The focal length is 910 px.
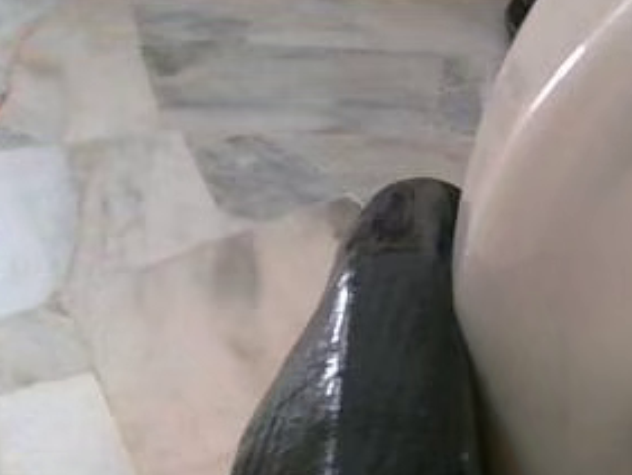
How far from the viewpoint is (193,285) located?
1099 millimetres

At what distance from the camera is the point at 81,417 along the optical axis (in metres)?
0.947

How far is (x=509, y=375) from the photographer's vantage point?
6.5 centimetres

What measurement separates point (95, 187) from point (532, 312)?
4.016ft

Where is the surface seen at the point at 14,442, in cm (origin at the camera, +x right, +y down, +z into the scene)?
(-28.2, 19.5, 92.5)

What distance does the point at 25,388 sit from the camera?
3.202 feet

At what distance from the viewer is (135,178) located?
126.7cm

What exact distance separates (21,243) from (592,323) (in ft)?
3.783

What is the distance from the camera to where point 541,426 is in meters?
0.066

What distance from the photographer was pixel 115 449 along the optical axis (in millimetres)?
915

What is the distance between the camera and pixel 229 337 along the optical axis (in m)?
1.030

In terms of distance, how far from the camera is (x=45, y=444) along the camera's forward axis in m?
0.922

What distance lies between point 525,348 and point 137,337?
99.3 cm

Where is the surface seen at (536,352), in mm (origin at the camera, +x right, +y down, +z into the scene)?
(16, 8, 63)

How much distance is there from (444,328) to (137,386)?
37.01 inches

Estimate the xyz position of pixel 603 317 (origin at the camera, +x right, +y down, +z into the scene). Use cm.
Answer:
(2.0, 0.5, 5.9)
